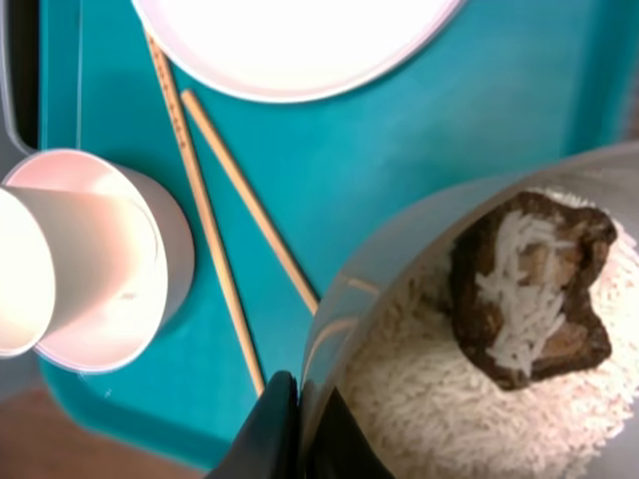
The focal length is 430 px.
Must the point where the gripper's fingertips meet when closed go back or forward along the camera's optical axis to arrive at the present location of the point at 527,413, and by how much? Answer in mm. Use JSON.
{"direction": "forward", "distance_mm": 29}

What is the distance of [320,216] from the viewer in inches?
9.21

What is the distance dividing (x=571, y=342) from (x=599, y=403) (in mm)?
19

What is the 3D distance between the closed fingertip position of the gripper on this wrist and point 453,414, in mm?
53

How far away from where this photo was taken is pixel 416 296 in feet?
0.403

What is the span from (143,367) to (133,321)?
64mm

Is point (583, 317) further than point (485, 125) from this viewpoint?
No

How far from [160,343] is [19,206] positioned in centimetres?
13.1

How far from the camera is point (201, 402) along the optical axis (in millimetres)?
273

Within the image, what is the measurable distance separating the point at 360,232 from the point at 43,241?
14.7 cm

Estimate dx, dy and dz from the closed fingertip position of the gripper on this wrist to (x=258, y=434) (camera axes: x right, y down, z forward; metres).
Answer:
(-0.005, -0.004, -0.029)

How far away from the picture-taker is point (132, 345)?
22.7cm

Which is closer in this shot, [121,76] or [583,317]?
[583,317]

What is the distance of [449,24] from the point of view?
20.5cm

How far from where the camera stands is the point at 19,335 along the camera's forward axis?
18.7 cm

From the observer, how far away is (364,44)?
0.206 m

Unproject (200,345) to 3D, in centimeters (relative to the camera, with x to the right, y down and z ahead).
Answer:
(-7.5, 6.6, 26.7)

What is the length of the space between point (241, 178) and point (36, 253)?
106mm

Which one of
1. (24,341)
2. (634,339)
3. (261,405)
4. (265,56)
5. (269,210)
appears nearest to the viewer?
(261,405)

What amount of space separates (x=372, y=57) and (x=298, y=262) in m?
0.111

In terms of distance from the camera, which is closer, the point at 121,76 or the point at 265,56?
the point at 265,56

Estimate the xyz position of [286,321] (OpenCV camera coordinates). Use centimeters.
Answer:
(-1.9, 4.7, 24.9)

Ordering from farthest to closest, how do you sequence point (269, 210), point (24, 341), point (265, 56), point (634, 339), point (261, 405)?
1. point (269, 210)
2. point (265, 56)
3. point (24, 341)
4. point (634, 339)
5. point (261, 405)

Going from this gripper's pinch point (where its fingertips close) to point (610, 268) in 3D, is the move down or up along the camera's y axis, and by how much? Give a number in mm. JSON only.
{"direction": "up", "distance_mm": 27}

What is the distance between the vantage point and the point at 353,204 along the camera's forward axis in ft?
0.750

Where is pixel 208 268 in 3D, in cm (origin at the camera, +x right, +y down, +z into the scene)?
(-6.7, 1.7, 25.7)

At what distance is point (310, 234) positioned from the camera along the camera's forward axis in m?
0.237
